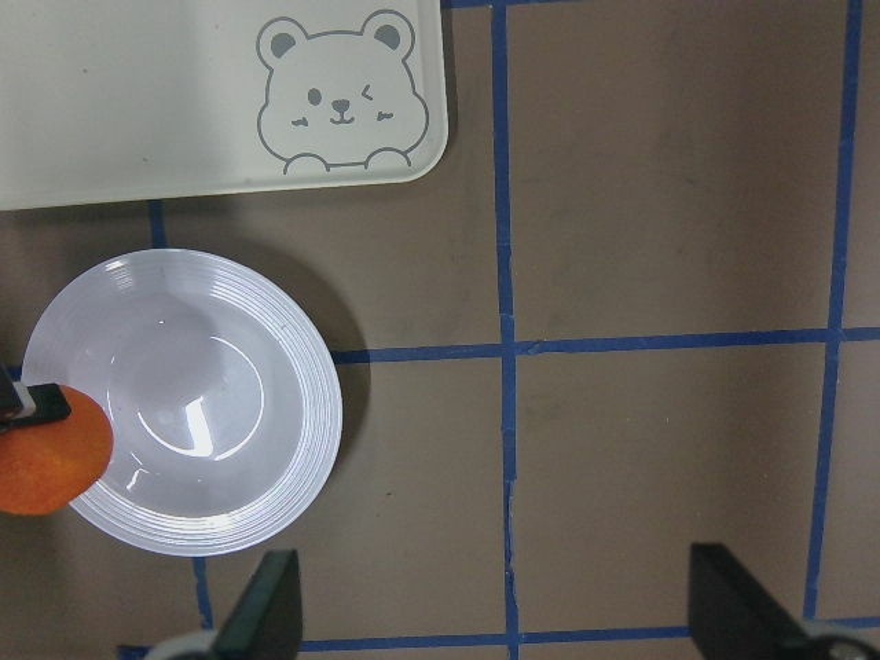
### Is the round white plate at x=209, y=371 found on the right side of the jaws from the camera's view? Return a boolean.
false

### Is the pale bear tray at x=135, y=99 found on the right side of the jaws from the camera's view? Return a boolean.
false

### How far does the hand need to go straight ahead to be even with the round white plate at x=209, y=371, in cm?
30.7

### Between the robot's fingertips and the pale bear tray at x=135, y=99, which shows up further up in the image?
the pale bear tray at x=135, y=99

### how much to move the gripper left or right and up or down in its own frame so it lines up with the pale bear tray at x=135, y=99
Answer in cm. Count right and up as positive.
(-22.1, 18.8)

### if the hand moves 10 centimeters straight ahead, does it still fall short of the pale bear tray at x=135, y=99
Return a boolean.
true

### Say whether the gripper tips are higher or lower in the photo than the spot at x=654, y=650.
higher

